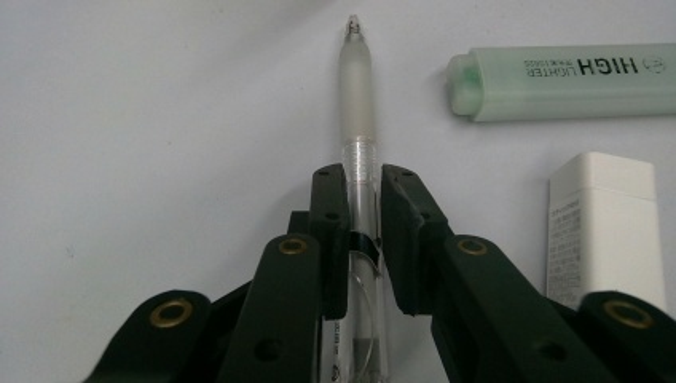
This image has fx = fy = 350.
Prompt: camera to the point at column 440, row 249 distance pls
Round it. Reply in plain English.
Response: Depth: 7 centimeters.

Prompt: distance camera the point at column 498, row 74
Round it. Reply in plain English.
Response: It's roughly 11 centimeters from the lens.

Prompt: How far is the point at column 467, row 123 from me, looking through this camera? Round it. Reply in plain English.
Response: Approximately 12 centimeters.

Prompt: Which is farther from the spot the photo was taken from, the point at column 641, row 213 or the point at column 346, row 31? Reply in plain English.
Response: The point at column 346, row 31 is farther.

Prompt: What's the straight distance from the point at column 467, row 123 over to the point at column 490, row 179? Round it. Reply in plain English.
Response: Roughly 2 centimeters in a straight line.

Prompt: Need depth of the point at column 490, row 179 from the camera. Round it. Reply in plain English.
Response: Roughly 12 centimeters.

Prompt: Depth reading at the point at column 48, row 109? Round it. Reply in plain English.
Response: Around 13 centimeters.

